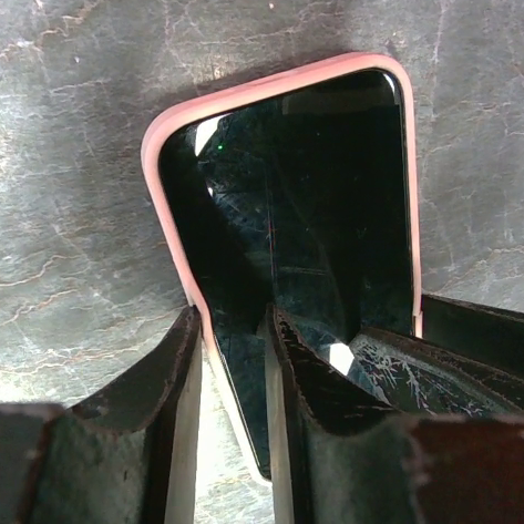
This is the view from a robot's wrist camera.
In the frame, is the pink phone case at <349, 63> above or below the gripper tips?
In the frame, the pink phone case at <349, 63> is above the gripper tips.
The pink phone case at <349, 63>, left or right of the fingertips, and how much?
3.1 centimetres right, approximately.
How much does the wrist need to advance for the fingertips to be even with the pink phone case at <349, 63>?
4.0 centimetres ahead.
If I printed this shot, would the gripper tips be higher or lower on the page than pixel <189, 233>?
In the shot, the gripper tips appear lower than pixel <189, 233>.
